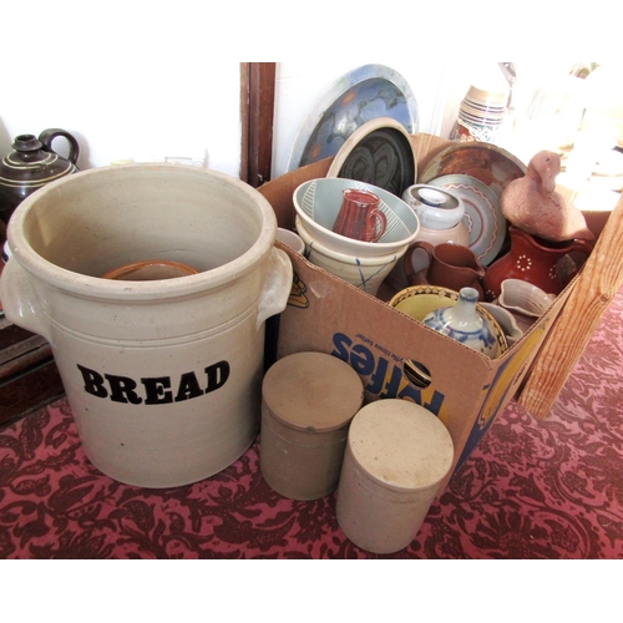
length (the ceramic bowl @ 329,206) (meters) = 0.19
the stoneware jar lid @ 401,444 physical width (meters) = 0.13
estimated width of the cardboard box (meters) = 0.42
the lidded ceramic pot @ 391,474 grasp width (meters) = 0.12
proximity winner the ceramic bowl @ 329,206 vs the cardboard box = cardboard box
